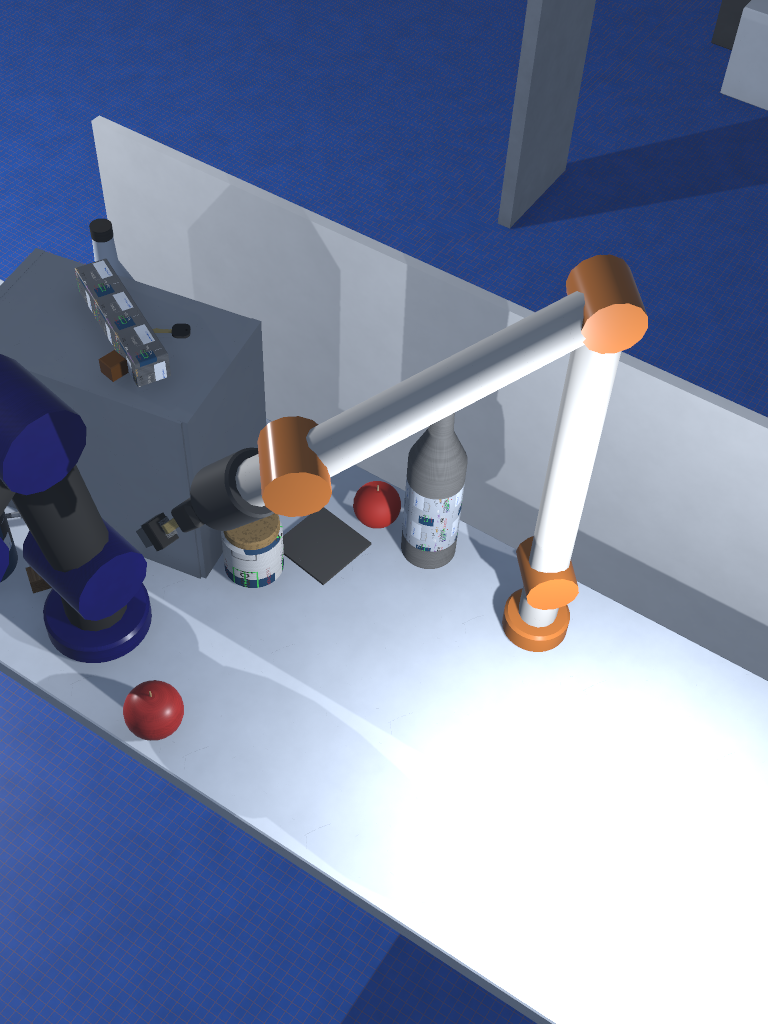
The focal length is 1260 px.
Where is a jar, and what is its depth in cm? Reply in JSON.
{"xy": [254, 552], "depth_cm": 162.9}
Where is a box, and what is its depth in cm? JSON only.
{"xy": [123, 322], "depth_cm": 150.9}
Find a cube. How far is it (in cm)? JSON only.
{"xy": [113, 365], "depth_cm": 148.3}
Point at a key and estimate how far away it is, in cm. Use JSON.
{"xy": [176, 330], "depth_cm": 155.4}
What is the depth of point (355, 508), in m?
1.74
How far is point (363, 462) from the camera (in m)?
2.35
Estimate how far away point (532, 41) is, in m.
2.96
